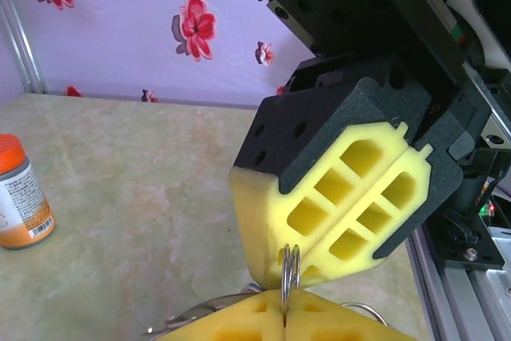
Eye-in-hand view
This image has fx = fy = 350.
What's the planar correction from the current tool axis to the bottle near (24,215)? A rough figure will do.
Left: 26 centimeters; down: 13 centimeters.
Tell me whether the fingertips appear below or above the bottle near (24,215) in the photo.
Below.
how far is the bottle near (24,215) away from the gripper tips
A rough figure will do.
36 centimeters.
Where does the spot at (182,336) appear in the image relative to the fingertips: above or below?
Below.
